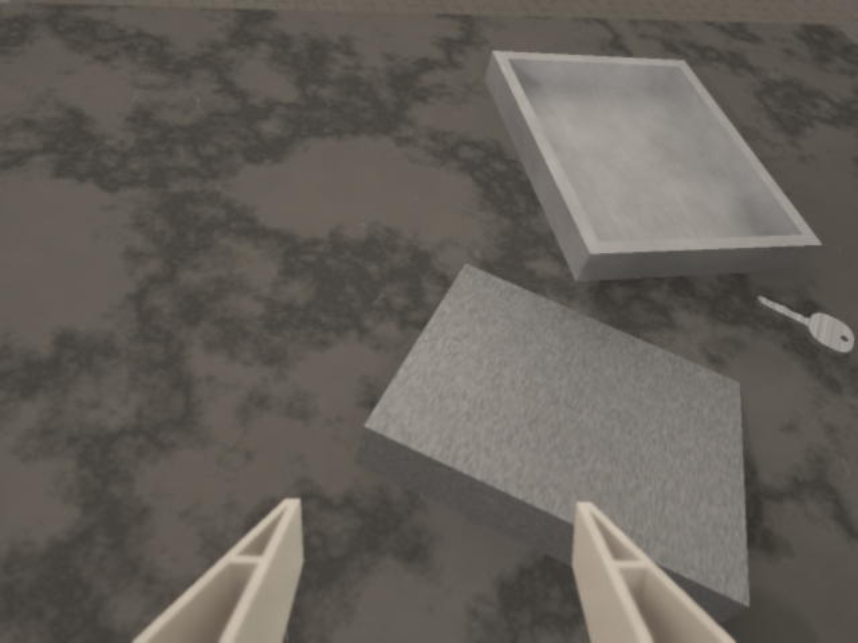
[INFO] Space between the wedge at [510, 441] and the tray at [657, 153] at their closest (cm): 1.9
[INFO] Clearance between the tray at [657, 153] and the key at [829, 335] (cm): 1.8
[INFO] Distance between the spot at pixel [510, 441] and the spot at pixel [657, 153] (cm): 24.4
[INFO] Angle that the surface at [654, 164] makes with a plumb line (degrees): 90
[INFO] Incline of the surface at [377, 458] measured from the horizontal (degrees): 90
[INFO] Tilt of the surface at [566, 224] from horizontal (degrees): 89
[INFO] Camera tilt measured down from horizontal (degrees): 50
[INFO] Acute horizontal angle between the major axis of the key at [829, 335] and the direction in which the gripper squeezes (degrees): 28
